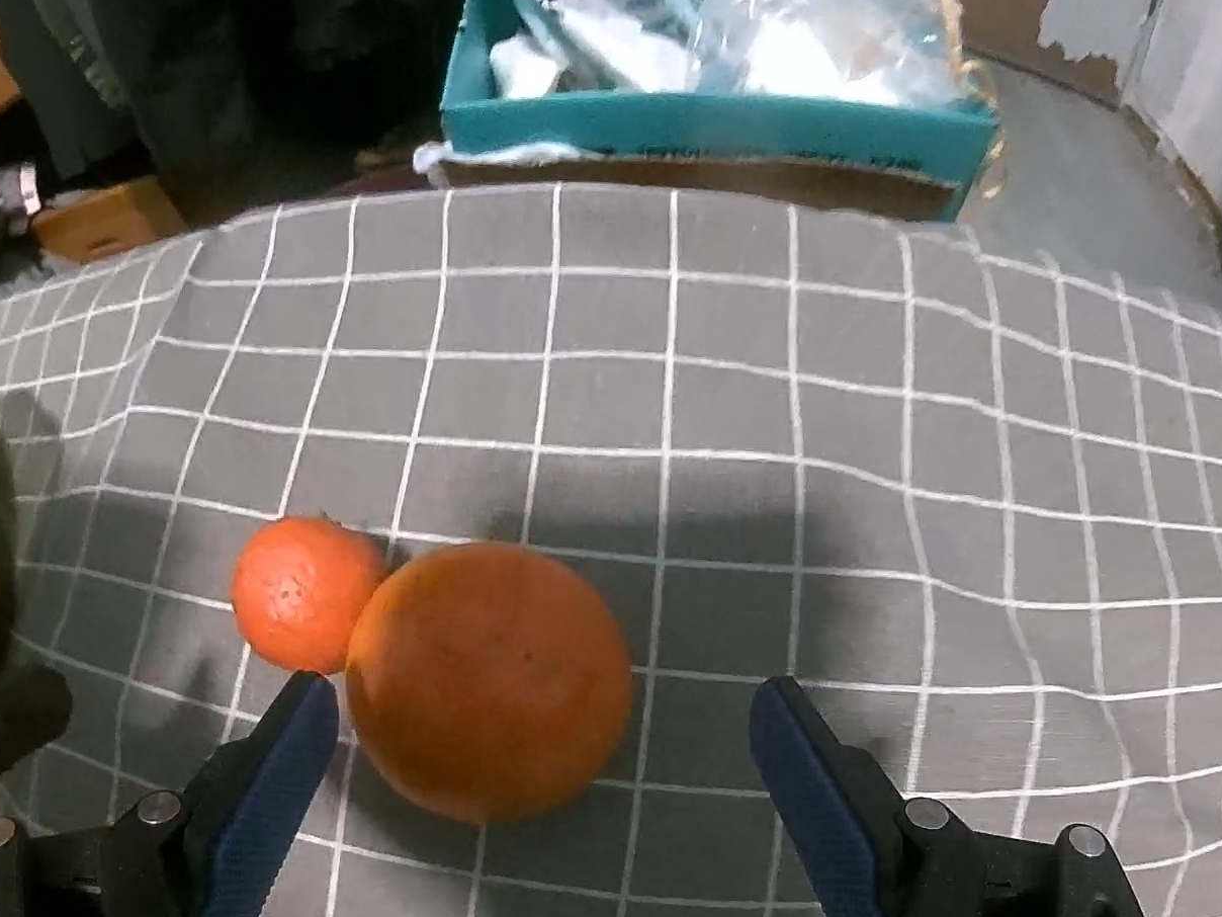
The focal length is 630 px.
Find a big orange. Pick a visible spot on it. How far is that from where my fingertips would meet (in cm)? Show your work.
Where the fingertips would meet: pixel (546, 693), depth ≈ 12.9 cm
Big orange: pixel (486, 659), depth ≈ 12.3 cm
Forward = object depth - fingertip depth = 12.3 - 12.9 = -0.6 cm
Right of the fingertips ≈ -1.2 cm
Down from the fingertips ≈ -0.9 cm
Distance = sqrt(forward^2 + right^2 + down^2) = sqrt((-0.6)^2 + (-1.2)^2 + (-0.9)^2) = 1.6 cm
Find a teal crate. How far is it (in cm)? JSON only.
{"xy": [930, 143], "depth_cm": 27.1}
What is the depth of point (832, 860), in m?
0.071
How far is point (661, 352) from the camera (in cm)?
19.3
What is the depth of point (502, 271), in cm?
20.7
